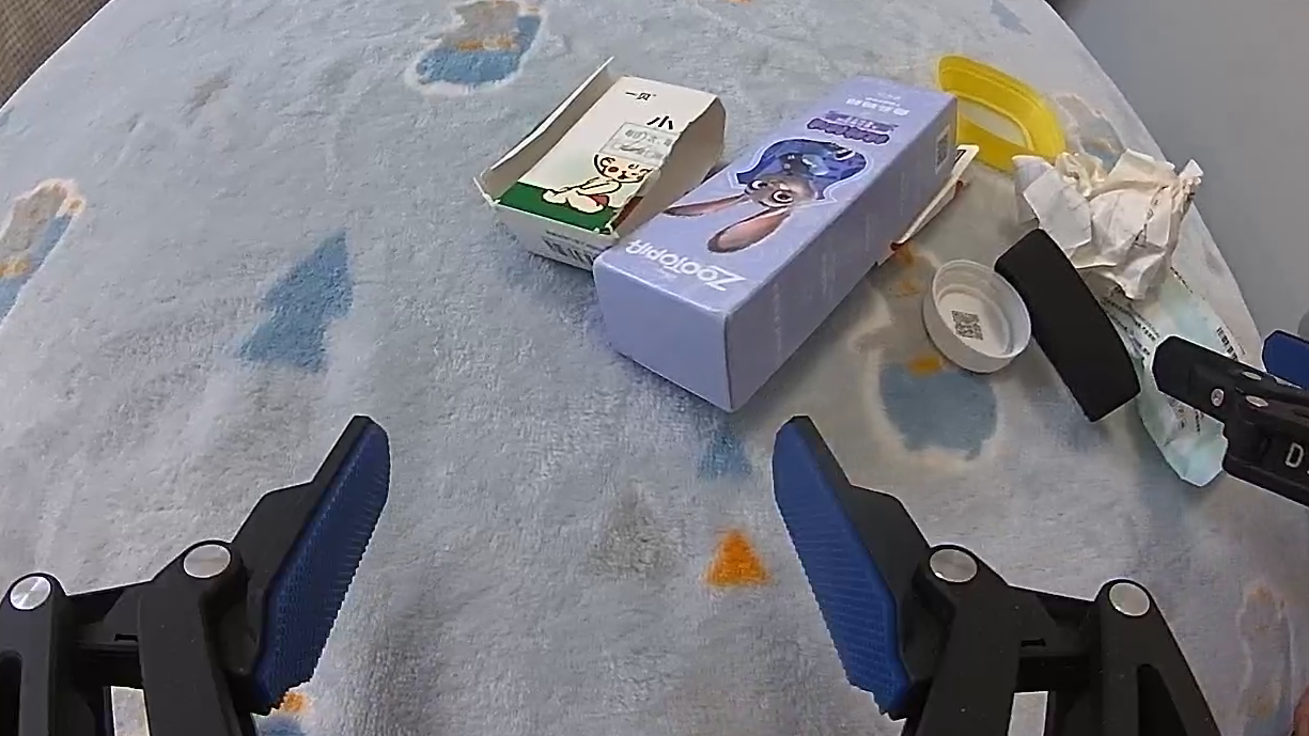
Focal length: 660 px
3D distance between the blue fleece-covered table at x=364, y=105 and the white cap at x=976, y=315	24.3 cm
width across the purple cartoon box	5.0 cm
camera range to the open white carton	18.7 cm
the white cap/the purple cartoon box closer to camera	The purple cartoon box
